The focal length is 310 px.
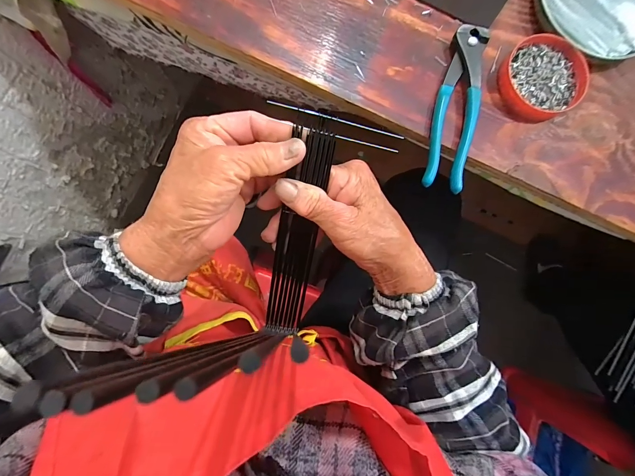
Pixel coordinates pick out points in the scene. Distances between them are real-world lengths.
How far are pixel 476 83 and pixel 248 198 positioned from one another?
0.246 metres

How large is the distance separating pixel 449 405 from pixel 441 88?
11.43 inches

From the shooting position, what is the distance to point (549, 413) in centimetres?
87.9

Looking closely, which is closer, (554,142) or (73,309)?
(73,309)

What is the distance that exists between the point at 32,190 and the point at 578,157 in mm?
964

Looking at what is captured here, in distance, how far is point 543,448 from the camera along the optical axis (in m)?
0.990

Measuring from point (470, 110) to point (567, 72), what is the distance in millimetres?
119

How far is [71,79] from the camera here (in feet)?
2.111

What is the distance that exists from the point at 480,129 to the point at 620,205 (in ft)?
0.528

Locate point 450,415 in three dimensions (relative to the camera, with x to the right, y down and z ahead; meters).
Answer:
(0.108, 0.144, 0.250)

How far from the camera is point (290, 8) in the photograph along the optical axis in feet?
1.021

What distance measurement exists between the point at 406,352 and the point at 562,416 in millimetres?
936

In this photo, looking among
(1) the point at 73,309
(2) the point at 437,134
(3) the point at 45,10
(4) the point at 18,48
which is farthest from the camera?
(4) the point at 18,48

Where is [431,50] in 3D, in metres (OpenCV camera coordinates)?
(0.117, -0.193, 0.316)

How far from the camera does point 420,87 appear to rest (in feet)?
1.012

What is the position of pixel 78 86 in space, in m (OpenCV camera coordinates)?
(-0.517, -0.329, 0.665)

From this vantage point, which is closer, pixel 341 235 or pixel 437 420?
pixel 341 235

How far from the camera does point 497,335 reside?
110.1 centimetres

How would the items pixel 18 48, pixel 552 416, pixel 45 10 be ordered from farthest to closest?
pixel 552 416 → pixel 18 48 → pixel 45 10

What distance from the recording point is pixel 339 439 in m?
0.161

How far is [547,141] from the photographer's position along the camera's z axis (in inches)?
12.39

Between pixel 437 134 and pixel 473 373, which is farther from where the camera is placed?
pixel 437 134

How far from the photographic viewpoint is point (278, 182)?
231mm
